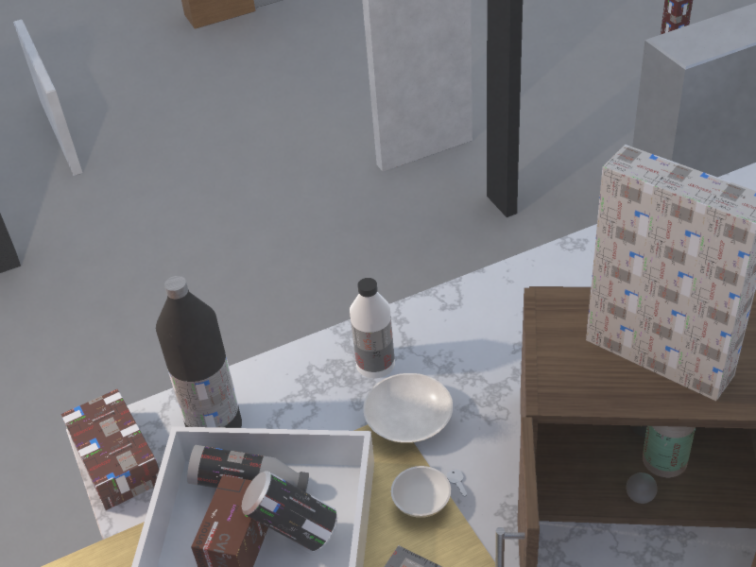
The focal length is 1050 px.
what depth is the ball at column 642, row 488 at -> 1.46 m
What depth does the camera see the key at column 456, row 480 at? -> 1.56 m
Which would the camera see as farther away: the box at column 673, row 269 or the bottle at column 371, row 331? -> The bottle
How long would a straight line from pixel column 664, row 27 to the box at column 673, row 269 be? -> 1.93 m
Depth to pixel column 60, row 543, please. -> 2.61 m
Would you say pixel column 677, row 248 or pixel column 252, row 488 is farther from the camera? -> Pixel column 252, row 488
Would you say pixel column 737, row 430 or pixel column 664, row 27 is farther from the camera? -> Pixel column 664, row 27
What's the distance to pixel column 140, row 444 from the camera position? -> 1.57 m
